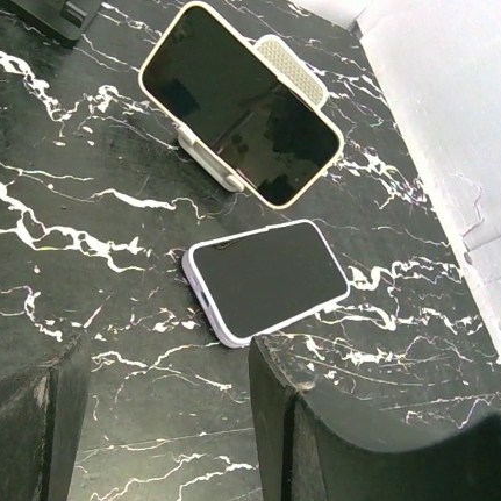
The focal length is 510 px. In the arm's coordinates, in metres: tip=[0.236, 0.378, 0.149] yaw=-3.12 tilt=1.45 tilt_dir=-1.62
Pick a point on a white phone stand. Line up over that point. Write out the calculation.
White phone stand: at (273, 49)
Spot straight below the gripper: (32, 445)
Offset right in the image ≈ 0.099 m
Offset up in the image ≈ 0.266 m
Image right, in the arm's axes = (cos(yaw), sin(yaw)) = (cos(-3.12), sin(-3.12)) = (-1.000, -0.022)
Image up, in the arm's axes = (-sin(yaw), cos(yaw)) = (0.022, -1.000)
Move = offset right · image right + offset up · image up = 0.099 · (-1.000, -0.022) + 0.266 · (0.022, -1.000) = (-0.093, -0.268) m
New position = tip + move = (0.236, 0.378) + (-0.093, -0.268) = (0.143, 0.110) m
Distance to move = √((-0.093)² + (-0.268)²) = 0.284 m
Lined up before the move (within 0.02 m)? 0.284 ≥ 0.02, so no
